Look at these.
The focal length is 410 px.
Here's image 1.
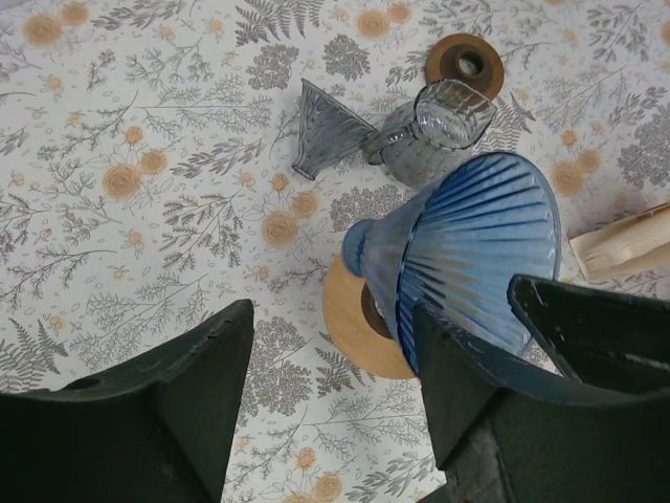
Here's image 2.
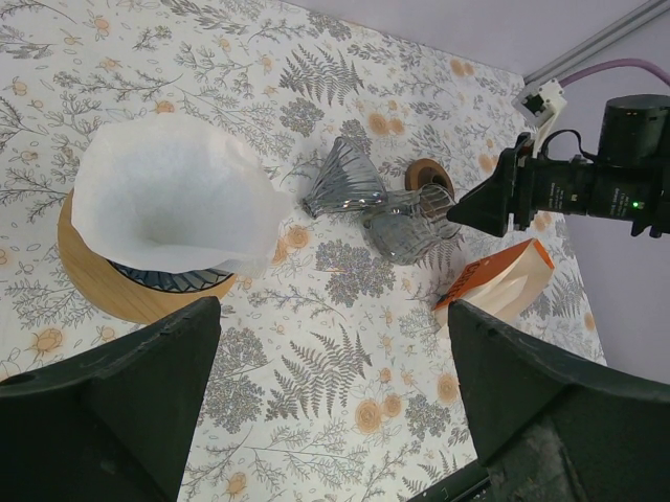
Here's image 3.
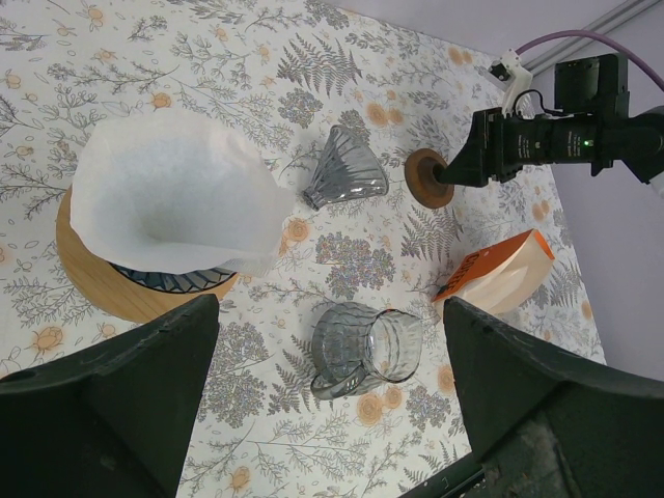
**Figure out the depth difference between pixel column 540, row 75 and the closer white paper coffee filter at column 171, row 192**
690 millimeters

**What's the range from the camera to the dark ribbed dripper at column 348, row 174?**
507 millimeters

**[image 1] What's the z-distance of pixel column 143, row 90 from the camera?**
467 millimeters

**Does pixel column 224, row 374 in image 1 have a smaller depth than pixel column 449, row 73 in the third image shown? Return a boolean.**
True

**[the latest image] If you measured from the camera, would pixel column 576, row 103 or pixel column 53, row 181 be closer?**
Pixel column 53, row 181

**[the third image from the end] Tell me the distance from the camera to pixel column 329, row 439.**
438 millimeters

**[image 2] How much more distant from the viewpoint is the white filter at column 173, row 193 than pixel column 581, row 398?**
189 millimeters

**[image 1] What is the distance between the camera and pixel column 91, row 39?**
469 millimeters

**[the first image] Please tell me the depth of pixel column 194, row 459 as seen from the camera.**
87 millimeters

